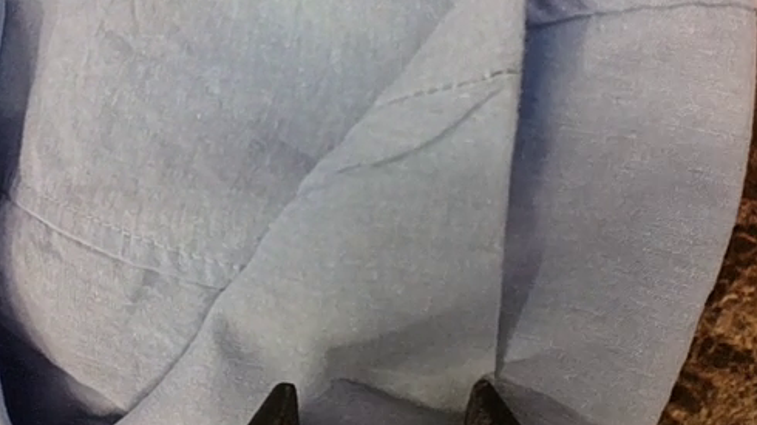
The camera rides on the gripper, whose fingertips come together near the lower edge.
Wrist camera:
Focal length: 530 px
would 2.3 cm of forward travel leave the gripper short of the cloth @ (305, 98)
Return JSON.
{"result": true}
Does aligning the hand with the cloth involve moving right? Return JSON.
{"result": false}
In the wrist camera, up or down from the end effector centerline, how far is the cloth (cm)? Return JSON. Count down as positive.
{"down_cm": -5}
